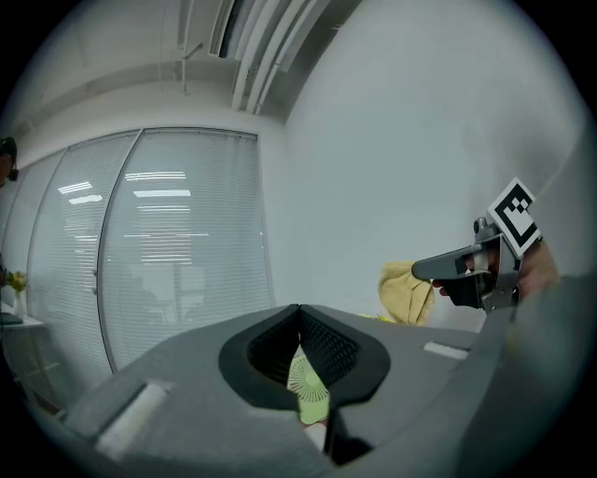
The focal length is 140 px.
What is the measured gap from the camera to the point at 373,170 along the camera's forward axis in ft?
1.623

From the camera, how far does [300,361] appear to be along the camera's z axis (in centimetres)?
28.1

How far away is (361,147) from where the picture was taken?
53.4 cm

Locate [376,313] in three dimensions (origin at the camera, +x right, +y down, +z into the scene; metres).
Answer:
(0.314, 0.304, 0.482)

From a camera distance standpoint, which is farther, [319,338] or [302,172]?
[302,172]

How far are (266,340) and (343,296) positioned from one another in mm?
669

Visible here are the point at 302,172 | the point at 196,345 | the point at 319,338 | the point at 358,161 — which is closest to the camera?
the point at 196,345

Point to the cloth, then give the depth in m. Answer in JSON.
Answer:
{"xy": [407, 292], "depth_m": 0.174}

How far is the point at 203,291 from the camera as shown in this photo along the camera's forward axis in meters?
0.641

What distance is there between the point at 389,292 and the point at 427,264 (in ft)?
0.250

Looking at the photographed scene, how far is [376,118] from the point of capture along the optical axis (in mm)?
441

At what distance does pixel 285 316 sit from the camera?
86 millimetres

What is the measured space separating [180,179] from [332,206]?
39.09 inches

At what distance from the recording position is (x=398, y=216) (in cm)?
41.9

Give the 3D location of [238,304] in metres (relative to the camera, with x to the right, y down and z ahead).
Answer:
(-0.328, 0.372, 0.699)

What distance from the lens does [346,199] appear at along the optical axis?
0.632m

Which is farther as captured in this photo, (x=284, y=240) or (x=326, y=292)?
(x=284, y=240)

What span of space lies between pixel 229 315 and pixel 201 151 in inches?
45.87
